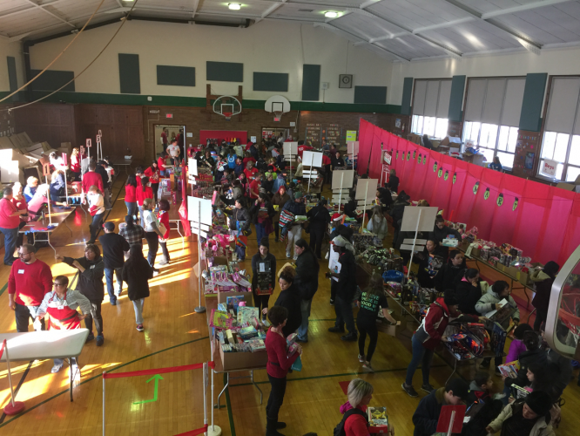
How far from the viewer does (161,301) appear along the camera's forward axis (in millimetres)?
7930

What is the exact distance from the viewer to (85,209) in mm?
13305

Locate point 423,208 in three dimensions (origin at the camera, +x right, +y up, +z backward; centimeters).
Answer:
(229, 16, -733)

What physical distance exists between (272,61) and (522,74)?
11.9 m

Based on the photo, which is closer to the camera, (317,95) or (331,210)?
(331,210)

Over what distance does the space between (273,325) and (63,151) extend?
1704cm

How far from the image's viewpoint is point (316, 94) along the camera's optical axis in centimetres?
2253

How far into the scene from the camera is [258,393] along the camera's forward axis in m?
5.54

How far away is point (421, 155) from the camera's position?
13516 millimetres

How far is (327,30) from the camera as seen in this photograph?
21.8m

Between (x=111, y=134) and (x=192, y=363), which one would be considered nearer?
(x=192, y=363)

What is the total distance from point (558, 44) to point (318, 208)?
8.99 meters

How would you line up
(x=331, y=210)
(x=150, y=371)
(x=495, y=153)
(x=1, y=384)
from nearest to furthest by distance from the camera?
(x=150, y=371)
(x=1, y=384)
(x=331, y=210)
(x=495, y=153)

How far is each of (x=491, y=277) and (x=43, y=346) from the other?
812 centimetres

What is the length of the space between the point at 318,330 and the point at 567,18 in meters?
10.0

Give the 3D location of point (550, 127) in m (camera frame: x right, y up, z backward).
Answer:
(7.83, 2.70, -12.86)

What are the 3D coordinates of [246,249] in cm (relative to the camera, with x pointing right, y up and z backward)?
(-106, -78, -1057)

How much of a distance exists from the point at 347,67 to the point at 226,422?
20664mm

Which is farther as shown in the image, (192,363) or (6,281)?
(6,281)

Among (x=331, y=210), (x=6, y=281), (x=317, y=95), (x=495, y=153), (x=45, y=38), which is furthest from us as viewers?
(x=317, y=95)

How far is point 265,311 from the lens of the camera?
18.8 feet

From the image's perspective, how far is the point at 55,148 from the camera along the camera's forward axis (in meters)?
18.6

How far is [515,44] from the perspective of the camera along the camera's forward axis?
1373 centimetres
